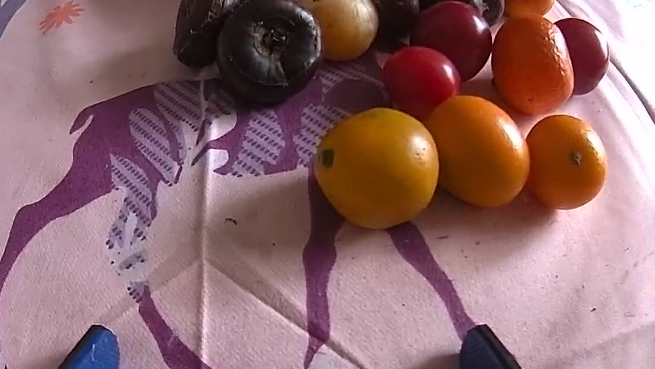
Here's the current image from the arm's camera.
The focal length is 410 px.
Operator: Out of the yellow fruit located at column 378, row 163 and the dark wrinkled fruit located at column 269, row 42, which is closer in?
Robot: the yellow fruit
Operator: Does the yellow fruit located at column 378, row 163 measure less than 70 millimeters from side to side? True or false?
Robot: true
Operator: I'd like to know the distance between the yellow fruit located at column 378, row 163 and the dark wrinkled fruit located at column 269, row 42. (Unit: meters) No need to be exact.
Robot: 0.07 meters
